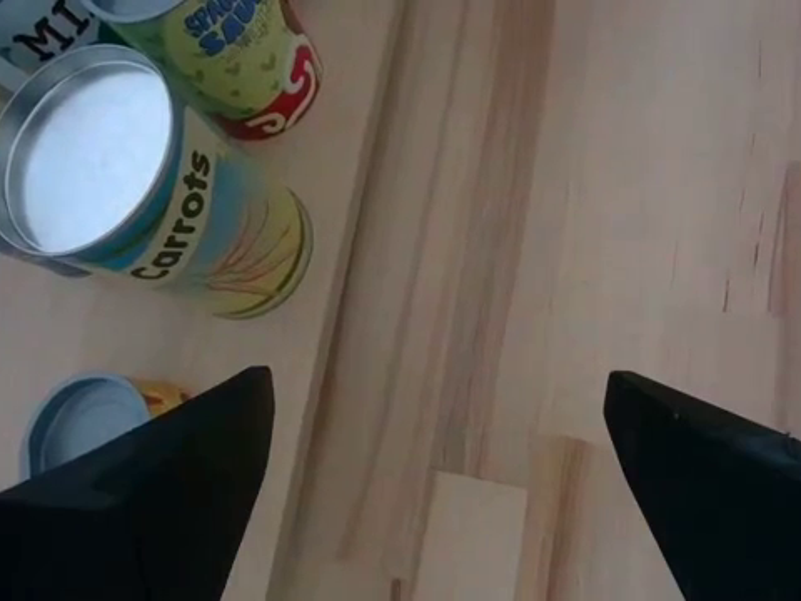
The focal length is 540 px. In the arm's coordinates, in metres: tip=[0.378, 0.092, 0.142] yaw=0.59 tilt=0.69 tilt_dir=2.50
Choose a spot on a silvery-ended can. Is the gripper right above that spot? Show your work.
Silvery-ended can: at (125, 194)
Where the gripper would land: (514, 440)
Offset right in the picture ≈ -0.090 m
Offset up in the picture ≈ 0.060 m
Picture right, in the arm's axes = (cos(yaw), sin(yaw)) = (cos(0.59), sin(0.59)) = (0.831, 0.556)
Picture up, in the arm's axes = (-sin(yaw), cos(yaw)) = (-0.556, 0.831)
Move = offset right × picture right + offset up × picture up = -0.090 × (0.831, 0.556) + 0.060 × (-0.556, 0.831) = (-0.108, 0.000) m
Goal = tip + move = (0.378, 0.092) + (-0.108, 0.000) = (0.270, 0.092) m
Length of the move = √((-0.108)² + 0.000²) = 0.108 m
Lined up (within 0.02 m)? 0.108 ≥ 0.02, so no
